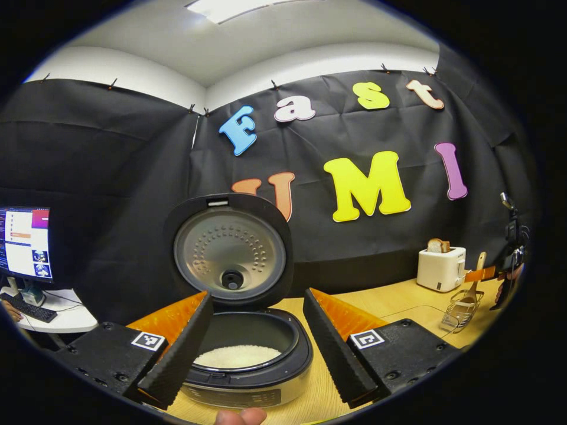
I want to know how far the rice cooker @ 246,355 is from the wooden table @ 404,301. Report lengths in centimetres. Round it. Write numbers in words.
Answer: Fifty-two centimetres
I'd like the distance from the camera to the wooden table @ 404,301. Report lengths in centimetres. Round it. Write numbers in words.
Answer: Forty-six centimetres
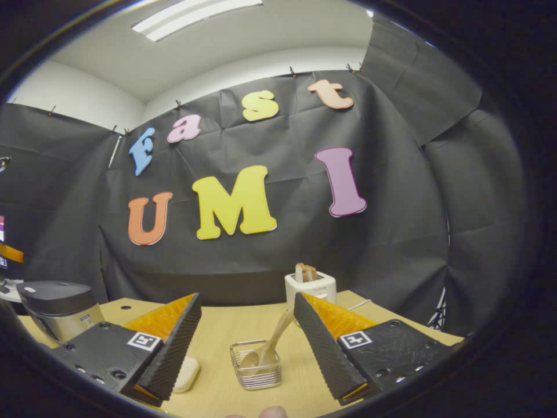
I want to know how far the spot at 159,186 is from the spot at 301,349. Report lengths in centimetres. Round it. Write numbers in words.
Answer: One hundred three centimetres
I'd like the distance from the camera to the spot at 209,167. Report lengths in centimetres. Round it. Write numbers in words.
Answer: Eighty-four centimetres
